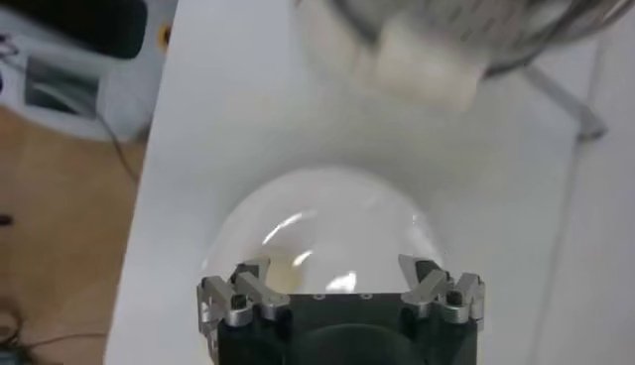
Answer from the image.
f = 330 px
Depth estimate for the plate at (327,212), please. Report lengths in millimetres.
I'd estimate 427 mm.
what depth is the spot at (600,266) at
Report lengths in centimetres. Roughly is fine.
I'd estimate 50 cm.
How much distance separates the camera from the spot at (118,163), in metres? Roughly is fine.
It's about 1.06 m away.
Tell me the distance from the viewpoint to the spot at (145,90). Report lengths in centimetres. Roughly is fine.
I'd say 88 cm.
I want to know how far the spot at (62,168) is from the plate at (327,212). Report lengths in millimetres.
approx 1034 mm
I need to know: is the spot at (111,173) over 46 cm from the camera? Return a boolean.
True
